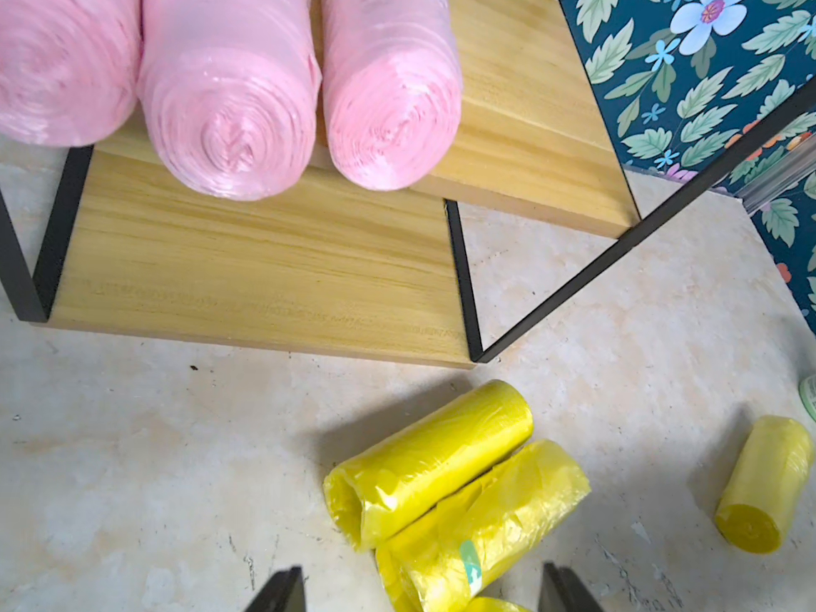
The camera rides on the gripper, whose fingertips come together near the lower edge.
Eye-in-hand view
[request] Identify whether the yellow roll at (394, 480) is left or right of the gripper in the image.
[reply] Left.
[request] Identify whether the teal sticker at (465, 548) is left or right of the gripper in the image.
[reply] Right.
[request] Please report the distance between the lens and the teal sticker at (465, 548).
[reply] Roughly 10.6 inches.
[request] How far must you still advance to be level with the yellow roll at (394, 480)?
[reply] Roughly 5.5 inches.
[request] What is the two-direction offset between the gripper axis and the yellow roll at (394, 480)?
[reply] 0.8 inches left, 4.3 inches down.
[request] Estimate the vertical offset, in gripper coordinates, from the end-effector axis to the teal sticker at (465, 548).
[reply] 5.5 inches down.
